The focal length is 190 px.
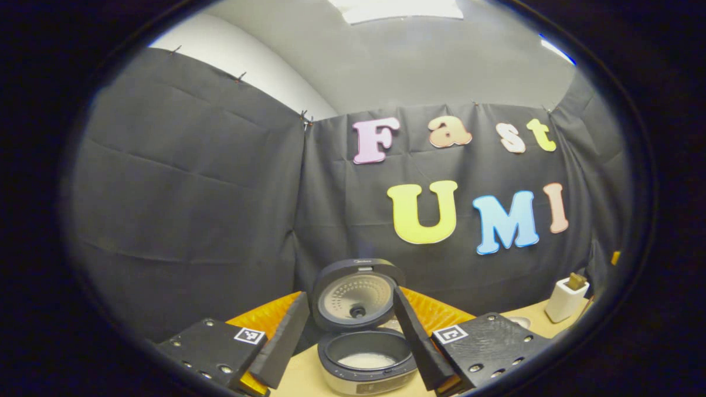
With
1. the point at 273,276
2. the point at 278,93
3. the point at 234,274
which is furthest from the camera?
the point at 278,93

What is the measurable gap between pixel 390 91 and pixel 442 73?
877 millimetres

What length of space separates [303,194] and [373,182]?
42.1 cm

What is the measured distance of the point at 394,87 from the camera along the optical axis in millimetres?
2245

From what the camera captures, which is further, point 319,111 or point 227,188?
point 319,111

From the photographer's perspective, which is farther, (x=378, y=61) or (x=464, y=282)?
(x=378, y=61)

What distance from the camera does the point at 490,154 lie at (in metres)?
0.79

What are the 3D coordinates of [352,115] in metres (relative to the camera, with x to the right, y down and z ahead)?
(0.000, -0.656, 1.194)

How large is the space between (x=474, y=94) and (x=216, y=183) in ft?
10.54

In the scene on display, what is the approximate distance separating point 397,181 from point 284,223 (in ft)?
2.17

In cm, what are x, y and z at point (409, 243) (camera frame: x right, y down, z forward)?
(25.9, 23.5, 80.8)

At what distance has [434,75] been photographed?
5.975ft

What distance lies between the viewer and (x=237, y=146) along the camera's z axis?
77.6 centimetres

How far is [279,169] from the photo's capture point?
1019 millimetres

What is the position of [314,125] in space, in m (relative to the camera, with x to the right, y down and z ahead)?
(-0.290, -0.622, 1.281)

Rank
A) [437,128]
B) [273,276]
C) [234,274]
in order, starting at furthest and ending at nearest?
[437,128], [273,276], [234,274]

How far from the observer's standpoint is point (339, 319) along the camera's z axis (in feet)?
1.26

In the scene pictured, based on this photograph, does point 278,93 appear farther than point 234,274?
Yes

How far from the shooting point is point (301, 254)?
954mm

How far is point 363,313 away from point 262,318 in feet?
1.32

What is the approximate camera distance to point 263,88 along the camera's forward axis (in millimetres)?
1415

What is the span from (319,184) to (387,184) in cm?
39.4

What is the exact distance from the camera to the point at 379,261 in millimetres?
399
